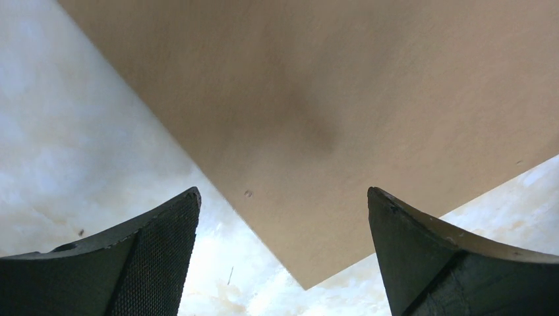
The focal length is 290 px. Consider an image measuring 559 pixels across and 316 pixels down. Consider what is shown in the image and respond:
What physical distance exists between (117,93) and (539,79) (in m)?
0.251

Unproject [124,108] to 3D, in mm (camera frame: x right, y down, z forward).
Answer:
(-76, -24, 136)

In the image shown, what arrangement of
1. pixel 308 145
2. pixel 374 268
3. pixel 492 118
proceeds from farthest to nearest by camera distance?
pixel 374 268 → pixel 492 118 → pixel 308 145

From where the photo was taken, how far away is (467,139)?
0.195 meters

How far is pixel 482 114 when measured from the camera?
0.614 ft

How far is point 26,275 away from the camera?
0.049m

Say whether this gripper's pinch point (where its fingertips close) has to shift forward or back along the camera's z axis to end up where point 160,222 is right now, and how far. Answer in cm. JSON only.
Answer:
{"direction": "back", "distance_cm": 4.9}

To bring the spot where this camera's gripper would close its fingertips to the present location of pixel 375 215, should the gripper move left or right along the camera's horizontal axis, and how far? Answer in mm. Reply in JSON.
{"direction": "right", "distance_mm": 43}

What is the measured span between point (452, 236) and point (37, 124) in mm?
175

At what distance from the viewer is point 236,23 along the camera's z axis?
0.128m

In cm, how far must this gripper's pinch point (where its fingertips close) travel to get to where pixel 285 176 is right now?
2.7

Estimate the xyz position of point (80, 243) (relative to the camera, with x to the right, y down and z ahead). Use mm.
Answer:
(-57, 24, 79)

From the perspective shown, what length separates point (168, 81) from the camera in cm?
13.4

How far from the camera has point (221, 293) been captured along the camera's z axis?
0.218 metres

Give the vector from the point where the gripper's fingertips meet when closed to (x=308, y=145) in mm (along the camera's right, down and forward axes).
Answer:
(14, -26, 19)

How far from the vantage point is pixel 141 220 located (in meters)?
0.098

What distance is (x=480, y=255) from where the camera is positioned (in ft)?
0.208

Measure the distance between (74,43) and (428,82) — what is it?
0.179 meters

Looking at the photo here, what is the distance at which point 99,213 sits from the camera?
0.527 feet

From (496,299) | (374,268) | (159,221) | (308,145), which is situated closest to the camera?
(496,299)

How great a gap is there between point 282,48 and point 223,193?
0.292ft

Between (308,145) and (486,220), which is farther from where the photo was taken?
(486,220)

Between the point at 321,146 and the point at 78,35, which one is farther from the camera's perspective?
the point at 321,146

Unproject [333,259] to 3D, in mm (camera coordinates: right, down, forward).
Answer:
(39, 81, 225)

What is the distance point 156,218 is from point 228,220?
0.287ft

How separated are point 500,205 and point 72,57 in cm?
31.5

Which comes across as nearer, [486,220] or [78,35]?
[78,35]
